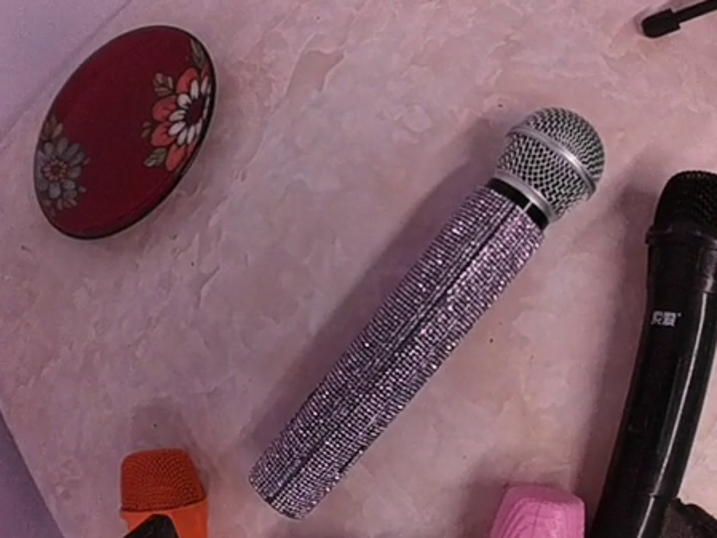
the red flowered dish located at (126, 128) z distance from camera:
36.4 centimeters
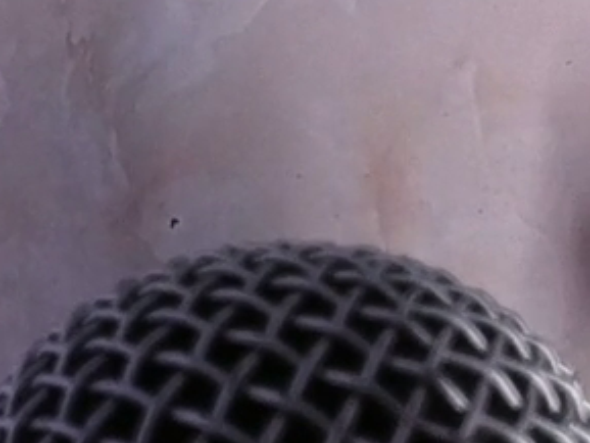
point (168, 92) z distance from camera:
14.9 centimeters
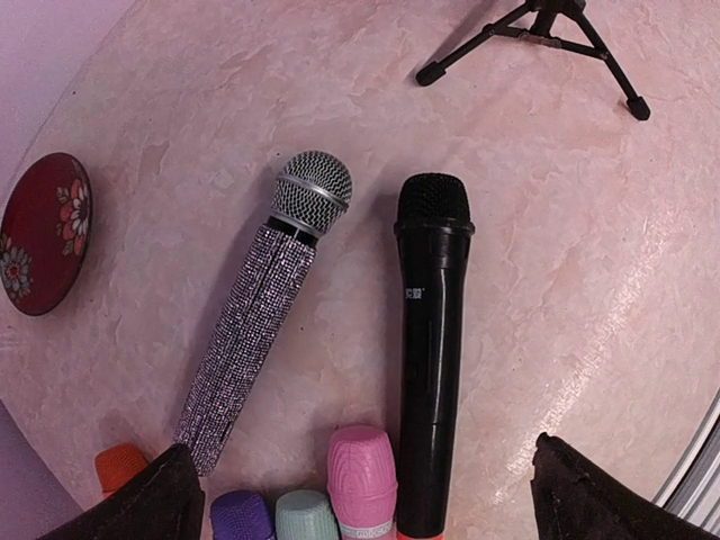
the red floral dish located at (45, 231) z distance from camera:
30.5 centimeters
